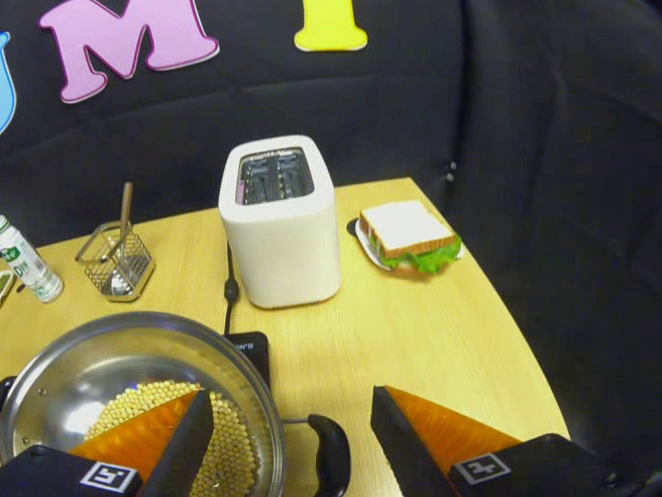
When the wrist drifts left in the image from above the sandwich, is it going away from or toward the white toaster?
Toward

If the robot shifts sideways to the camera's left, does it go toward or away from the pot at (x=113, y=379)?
Toward

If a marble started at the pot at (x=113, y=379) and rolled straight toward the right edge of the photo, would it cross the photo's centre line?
Yes

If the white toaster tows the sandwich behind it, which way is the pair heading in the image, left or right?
Left

